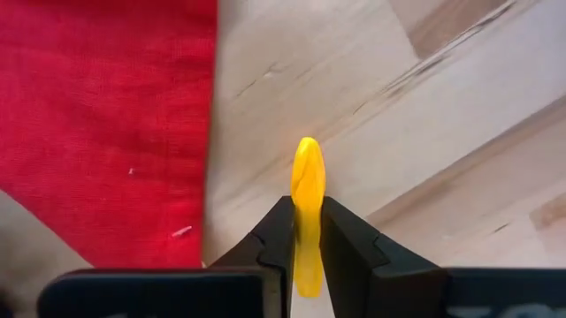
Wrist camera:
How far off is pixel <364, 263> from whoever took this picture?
6.2 cm
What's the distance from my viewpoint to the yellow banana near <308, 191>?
10.2 cm
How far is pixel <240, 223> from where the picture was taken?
11.9 cm
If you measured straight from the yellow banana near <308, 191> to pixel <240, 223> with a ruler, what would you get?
3.5 cm
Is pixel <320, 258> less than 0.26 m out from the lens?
yep
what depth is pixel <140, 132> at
9.9 cm
